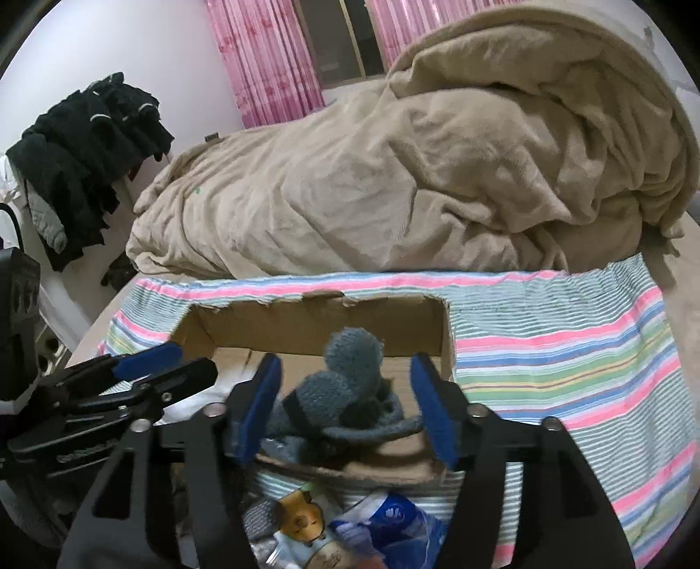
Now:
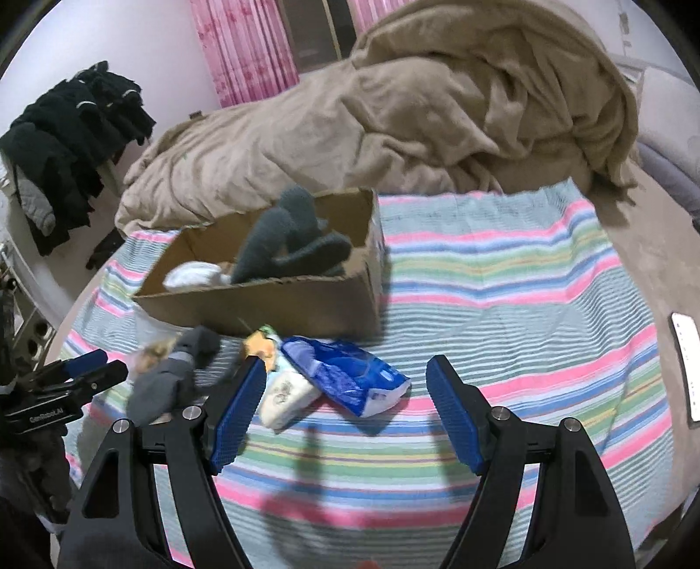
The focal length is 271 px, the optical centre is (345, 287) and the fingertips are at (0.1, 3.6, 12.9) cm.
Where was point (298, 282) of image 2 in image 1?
[353, 478]
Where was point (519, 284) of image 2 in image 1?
[584, 401]
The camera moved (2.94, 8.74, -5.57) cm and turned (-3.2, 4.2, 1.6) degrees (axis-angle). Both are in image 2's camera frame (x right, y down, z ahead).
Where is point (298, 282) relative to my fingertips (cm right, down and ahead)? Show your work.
In image 1: (353, 478)
Lens distortion: too large to triangulate
Estimated depth ~ 16.7 cm
Right of the camera = (x - centre x) * depth / focal length = (298 - 345) * 16.7 / 271 = -2.9 cm
Down from the camera = (y - centre y) * depth / focal length = (282 - 287) * 16.7 / 271 = -0.3 cm
Offset = (right, down, depth) - fingertips = (-2.9, -0.3, 16.7) - (0.1, 3.6, 12.9) = (-3.0, -3.9, 3.8) cm
Would the fingertips close on that exact spot? no
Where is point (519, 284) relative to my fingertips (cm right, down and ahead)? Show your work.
In image 1: (584, 401)
Lens distortion: too large to triangulate
Estimated depth ~ 22.1 cm
Right of the camera ~ 16.7 cm
Down from the camera ~ -0.2 cm
Offset = (right, down, depth) - fingertips = (16.7, -0.2, 22.1) - (0.1, 3.6, 12.9) = (16.6, -3.8, 9.2) cm
Would the fingertips close on that exact spot? no
